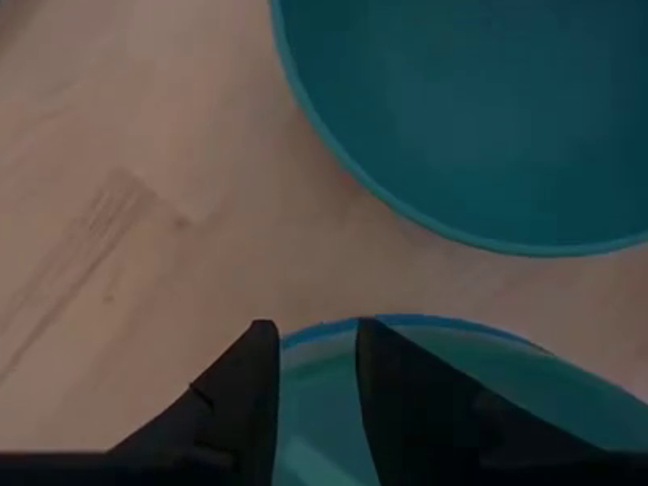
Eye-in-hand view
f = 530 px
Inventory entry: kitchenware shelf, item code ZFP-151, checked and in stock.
> Along the gripper's pointing direction, would the teal bowl at <531, 99> lie beyond a 70 millimetres advance?
yes
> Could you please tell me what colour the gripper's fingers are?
Black
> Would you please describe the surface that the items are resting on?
They are resting on a light brown surface with a wood-grain look.
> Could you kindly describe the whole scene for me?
The photo looks down on a wooden surface in dim light. A round teal dish is partly in view at the upper right, and another teal item with a blue edge sits at the bottom. Two dark gripper fingers reach in from the lower edge, in front of the lower item.
> By how much, and which way, is the teal bowl at <531, 99> off to the side of the gripper? A rough figure will do.
right: 85 millimetres
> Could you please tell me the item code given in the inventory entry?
The item code given in the entry is ZFP-151.
